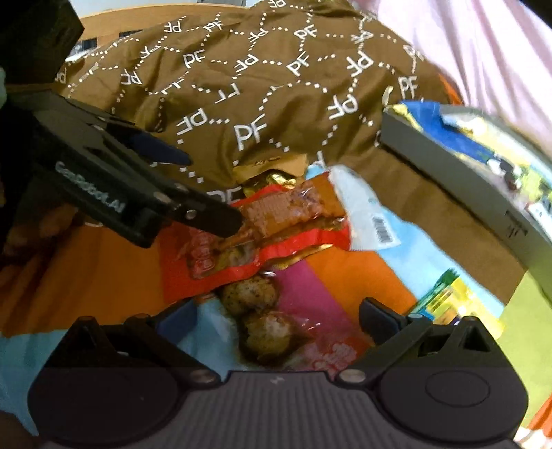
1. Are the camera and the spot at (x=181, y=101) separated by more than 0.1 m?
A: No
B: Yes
B: Yes
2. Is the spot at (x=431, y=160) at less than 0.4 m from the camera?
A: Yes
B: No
A: Yes
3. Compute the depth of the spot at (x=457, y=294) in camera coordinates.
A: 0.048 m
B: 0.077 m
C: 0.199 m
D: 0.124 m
D: 0.124 m
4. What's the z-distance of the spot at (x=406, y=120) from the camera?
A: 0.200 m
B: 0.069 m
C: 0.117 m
A: 0.200 m
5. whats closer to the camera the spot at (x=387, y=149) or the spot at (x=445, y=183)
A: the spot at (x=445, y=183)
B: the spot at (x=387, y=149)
A: the spot at (x=445, y=183)
